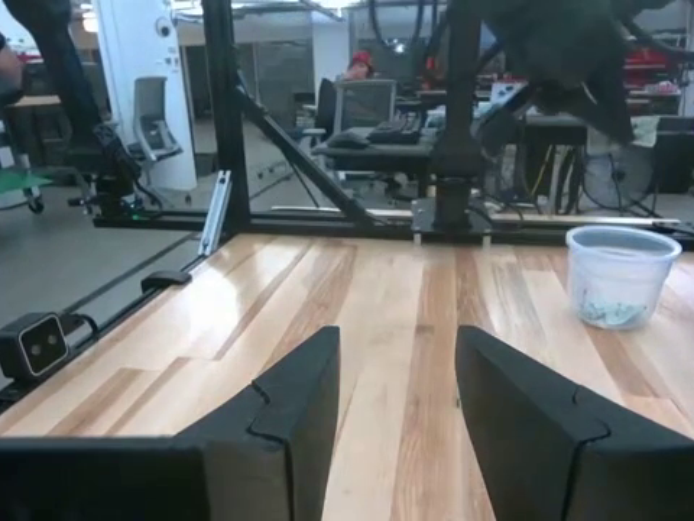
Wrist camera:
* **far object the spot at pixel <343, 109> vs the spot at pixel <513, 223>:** the spot at pixel <343, 109>
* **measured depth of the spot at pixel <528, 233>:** 729 millimeters
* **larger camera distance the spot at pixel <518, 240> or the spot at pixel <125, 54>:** the spot at pixel <125, 54>
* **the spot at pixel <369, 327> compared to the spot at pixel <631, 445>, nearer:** the spot at pixel <631, 445>
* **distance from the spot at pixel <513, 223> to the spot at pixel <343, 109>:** 2676 millimeters
